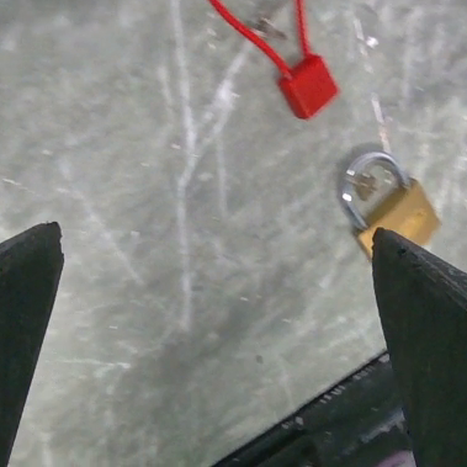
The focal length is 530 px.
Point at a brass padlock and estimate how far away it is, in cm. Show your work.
Pixel: (386, 202)
Opposite edges: (351, 220), (421, 185)
Span in the image = sqrt((421 - 351)**2 + (220 - 185)**2) = 78 px
Physical span ~ 6.2 cm
Depth = focal length * physical span / span in the image = 530 * 6.2 / 78 = 42.1 cm
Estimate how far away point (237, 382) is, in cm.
40.3
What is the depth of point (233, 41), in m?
0.344
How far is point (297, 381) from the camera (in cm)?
42.7
